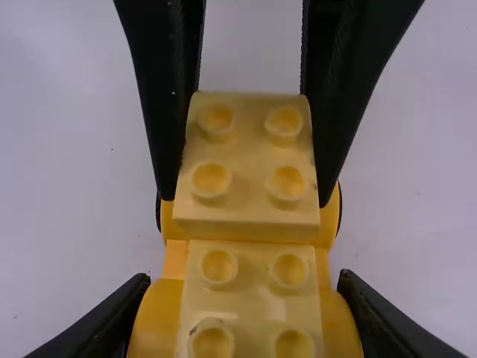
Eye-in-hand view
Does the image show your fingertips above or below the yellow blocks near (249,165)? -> below
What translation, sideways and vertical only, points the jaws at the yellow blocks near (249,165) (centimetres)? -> right by 0.2 cm; up by 4.5 cm
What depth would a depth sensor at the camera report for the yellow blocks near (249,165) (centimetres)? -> about 7.1 cm
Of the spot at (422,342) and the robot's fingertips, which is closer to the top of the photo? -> the robot's fingertips
